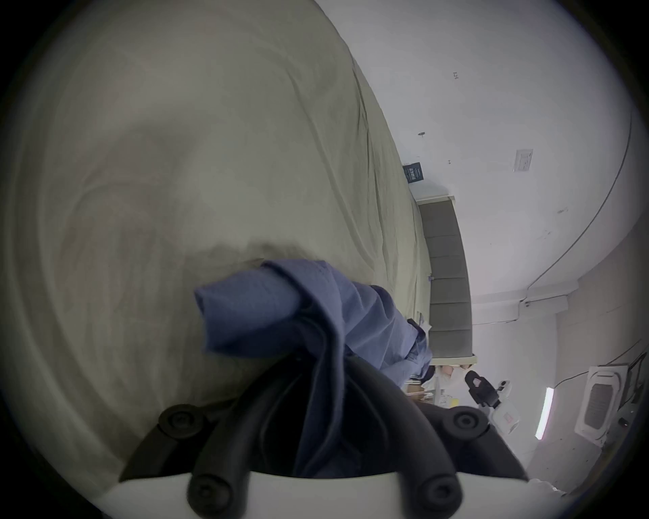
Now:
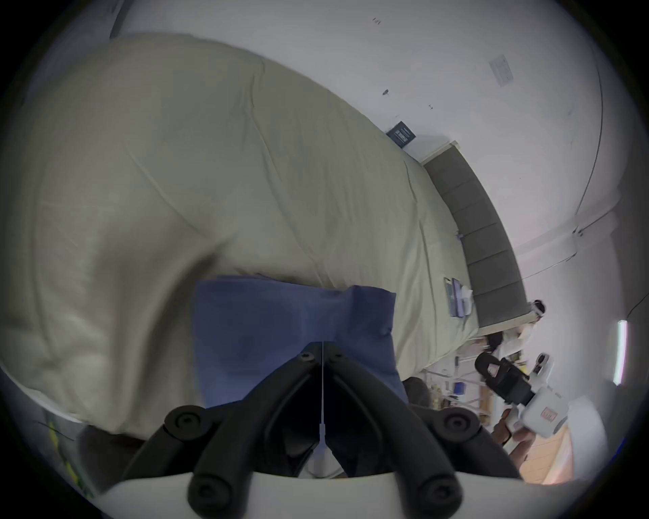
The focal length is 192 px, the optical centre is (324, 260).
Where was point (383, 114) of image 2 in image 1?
[409, 150]
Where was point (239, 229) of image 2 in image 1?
[372, 264]
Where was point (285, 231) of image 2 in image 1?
[384, 269]
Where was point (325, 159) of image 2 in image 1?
[392, 198]
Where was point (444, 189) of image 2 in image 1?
[430, 234]
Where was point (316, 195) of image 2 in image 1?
[391, 236]
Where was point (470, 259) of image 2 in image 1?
[434, 300]
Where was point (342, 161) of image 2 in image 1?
[396, 201]
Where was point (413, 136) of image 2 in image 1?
[421, 178]
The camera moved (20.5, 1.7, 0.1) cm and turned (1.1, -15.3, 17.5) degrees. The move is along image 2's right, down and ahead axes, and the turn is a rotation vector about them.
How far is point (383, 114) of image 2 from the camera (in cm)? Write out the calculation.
Match in image 1: (409, 150)
Lens distortion: too large to triangulate
Depth ≈ 91.5 cm
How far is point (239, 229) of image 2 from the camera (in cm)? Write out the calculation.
Match in image 1: (372, 264)
Lens distortion: small
Without the rotation = (372, 264) rotated by (-1.1, 15.3, -17.5) degrees = (430, 244)
Shift in x = 430 - 239 = 191 px
Pixels from centre = 430 - 324 = 106 px
Depth = (focal length × move right - pixels from centre × move ahead) / shift = (192 × 20.5 - 106 × 0.1) / 191 = (3936 - 10.6) / 191 = 3925.4 / 191 = 20.6 cm
